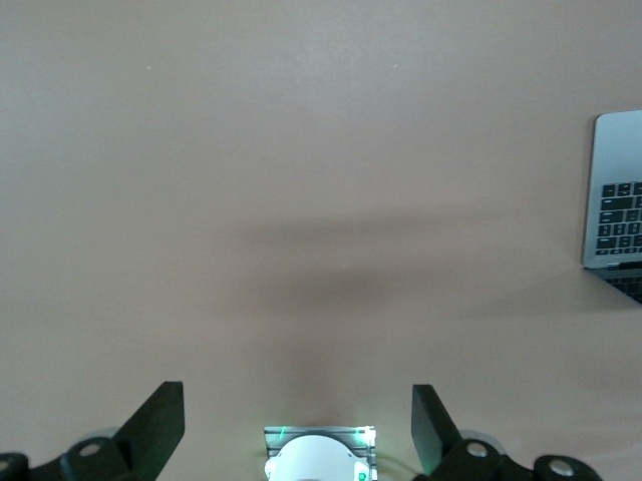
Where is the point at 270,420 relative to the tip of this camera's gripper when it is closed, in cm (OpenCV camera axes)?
(-8.3, 24.4, 51.1)

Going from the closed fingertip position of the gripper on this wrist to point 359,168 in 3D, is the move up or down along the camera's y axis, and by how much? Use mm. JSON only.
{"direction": "up", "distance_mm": 167}

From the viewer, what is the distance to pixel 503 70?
487mm

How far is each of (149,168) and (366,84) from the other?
1.072 feet

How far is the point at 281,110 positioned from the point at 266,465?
0.606 meters

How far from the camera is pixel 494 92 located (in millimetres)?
495

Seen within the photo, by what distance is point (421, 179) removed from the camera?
21.05 inches

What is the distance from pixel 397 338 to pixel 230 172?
356 millimetres

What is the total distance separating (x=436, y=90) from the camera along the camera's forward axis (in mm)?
499

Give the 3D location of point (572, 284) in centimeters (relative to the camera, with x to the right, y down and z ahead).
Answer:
(36.2, 5.7, 56.2)

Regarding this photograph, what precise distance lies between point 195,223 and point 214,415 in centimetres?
34.8

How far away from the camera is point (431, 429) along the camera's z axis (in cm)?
12.1

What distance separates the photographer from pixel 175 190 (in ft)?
1.854

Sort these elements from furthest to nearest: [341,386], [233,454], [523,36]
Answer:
[233,454]
[341,386]
[523,36]

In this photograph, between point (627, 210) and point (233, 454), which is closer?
point (627, 210)

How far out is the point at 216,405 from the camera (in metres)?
0.674

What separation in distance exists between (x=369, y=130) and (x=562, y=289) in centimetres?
36.4

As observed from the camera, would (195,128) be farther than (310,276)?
No

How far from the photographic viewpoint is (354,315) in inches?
23.73

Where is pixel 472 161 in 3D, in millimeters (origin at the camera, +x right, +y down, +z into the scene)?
(201, -112, 522)

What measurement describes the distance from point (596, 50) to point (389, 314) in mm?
435

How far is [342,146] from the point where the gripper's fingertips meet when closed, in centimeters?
41.6

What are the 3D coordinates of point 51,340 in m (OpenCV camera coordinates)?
(-0.467, 0.163, 0.660)

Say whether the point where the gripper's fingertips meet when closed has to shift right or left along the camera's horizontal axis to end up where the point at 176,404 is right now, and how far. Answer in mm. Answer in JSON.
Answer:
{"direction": "left", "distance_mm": 45}

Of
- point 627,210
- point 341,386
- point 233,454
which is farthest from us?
point 233,454

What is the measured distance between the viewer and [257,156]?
1.778ft

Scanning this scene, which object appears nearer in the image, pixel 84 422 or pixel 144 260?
pixel 144 260
